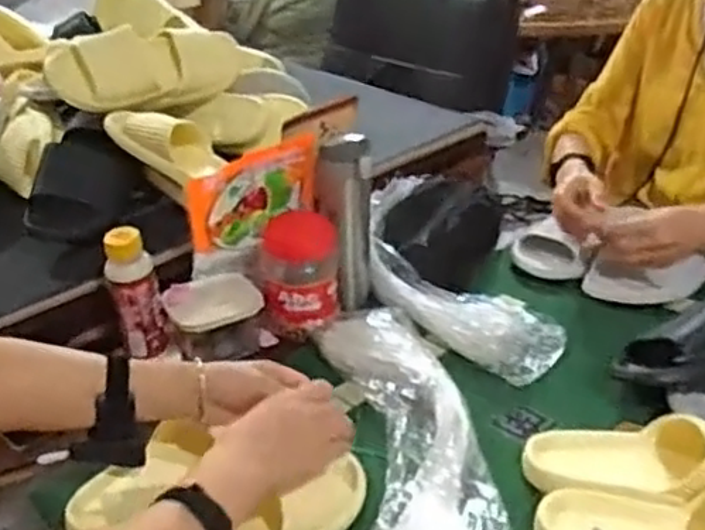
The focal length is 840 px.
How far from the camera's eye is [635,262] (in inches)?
42.33

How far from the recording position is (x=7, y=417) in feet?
2.286

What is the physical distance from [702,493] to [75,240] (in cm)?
69.1

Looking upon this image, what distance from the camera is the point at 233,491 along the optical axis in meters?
0.630

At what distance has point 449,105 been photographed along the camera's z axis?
1.661m

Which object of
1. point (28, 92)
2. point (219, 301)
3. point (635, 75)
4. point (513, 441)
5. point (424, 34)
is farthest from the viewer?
point (424, 34)

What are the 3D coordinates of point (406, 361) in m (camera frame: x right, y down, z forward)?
(0.053, 0.099, 0.909)

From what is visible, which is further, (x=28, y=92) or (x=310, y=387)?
(x=28, y=92)

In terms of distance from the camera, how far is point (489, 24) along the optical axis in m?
1.607

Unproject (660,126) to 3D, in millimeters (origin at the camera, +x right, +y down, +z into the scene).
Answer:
(433, -201, 1255)

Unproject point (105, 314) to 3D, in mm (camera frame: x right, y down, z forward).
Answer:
(-297, 58, 986)

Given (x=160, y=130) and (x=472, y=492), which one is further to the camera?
(x=160, y=130)

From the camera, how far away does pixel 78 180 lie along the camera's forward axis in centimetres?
102.8

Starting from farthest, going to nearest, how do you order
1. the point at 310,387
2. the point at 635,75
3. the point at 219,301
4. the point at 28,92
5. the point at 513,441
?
1. the point at 635,75
2. the point at 28,92
3. the point at 219,301
4. the point at 513,441
5. the point at 310,387

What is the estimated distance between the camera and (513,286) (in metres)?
1.110

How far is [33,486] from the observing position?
78.7cm

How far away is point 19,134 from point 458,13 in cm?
91.8

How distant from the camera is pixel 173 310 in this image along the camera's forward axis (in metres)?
0.973

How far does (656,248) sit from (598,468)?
14.51 inches

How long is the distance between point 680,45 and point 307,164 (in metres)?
0.601

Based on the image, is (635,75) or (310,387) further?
(635,75)

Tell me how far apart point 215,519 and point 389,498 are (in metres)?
0.222

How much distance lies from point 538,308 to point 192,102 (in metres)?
0.551
